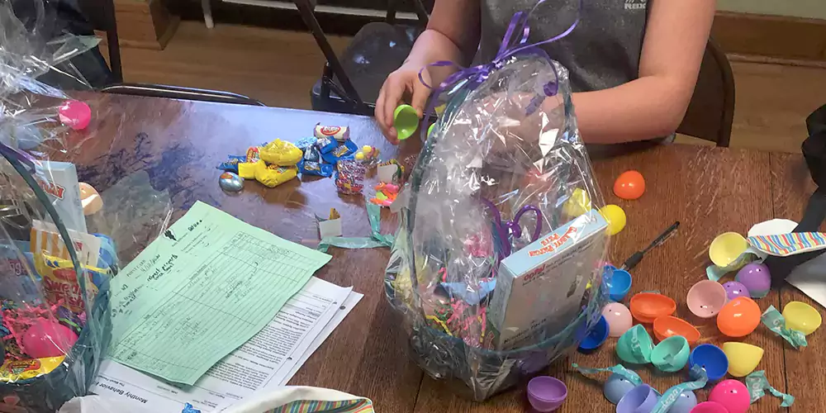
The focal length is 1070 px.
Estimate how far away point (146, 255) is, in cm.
121.2
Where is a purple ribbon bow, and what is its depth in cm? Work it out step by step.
Location: (512, 225)
Edges: (493, 225), (541, 226)
Apparent size = √((541 − 493)² + (226 − 225)²) = 48 px
True size ≈ 4.6 cm
Distance from the camera = focal length × true size / apparent size = 1070 × 4.6 / 48 = 102.5 cm
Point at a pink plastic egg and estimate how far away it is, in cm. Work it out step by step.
Location: (47, 339)
Edges: (21, 342), (77, 336)
Apparent size = √((77 − 21)² + (342 − 336)²) = 56 px
True size ≈ 5.4 cm
Distance from the camera = focal length × true size / apparent size = 1070 × 5.4 / 56 = 103.2 cm
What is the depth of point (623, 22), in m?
1.450
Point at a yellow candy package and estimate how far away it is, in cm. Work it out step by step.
Location: (67, 282)
Edges: (35, 268), (97, 293)
Apparent size = √((97 − 35)² + (293 − 268)²) = 67 px
True size ≈ 6.7 cm
Distance from the camera = focal length × true size / apparent size = 1070 × 6.7 / 67 = 107.0 cm
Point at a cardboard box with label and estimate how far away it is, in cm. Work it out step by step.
Location: (547, 282)
Edges: (496, 344), (601, 216)
Apparent size = √((601 − 496)² + (344 − 216)²) = 166 px
True size ≈ 15.2 cm
Distance from the camera = focal length × true size / apparent size = 1070 × 15.2 / 166 = 98.0 cm
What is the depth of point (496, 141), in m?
1.058
